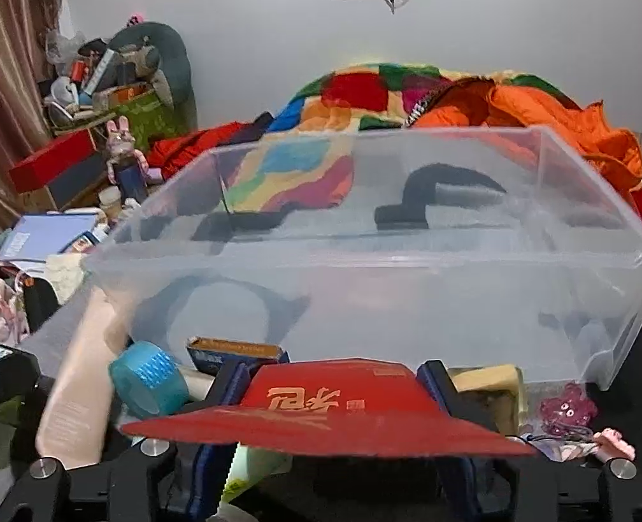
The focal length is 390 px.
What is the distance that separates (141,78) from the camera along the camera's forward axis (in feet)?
5.36

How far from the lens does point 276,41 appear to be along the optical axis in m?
1.60

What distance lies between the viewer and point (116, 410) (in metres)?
0.18

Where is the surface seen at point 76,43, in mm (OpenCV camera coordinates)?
(-1323, -1184, 1588)

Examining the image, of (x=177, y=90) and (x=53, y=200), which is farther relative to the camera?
(x=177, y=90)

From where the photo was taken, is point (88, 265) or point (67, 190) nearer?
point (88, 265)

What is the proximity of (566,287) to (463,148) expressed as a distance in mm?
155

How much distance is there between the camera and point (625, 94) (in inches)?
50.92

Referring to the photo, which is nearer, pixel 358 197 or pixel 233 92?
pixel 358 197

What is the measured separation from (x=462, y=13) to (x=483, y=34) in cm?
12.7

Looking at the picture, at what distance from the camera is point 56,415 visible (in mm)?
146

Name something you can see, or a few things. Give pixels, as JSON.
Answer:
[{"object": "red envelope", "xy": [337, 415]}, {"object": "clear bin", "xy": [376, 259]}]

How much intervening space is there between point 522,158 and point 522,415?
0.19m

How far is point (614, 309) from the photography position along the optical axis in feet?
0.41

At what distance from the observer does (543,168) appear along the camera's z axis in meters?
0.24

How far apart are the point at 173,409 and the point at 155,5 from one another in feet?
6.88

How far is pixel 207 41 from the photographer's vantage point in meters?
1.65

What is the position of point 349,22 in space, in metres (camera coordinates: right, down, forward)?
(0.118, -1.038, 1.488)
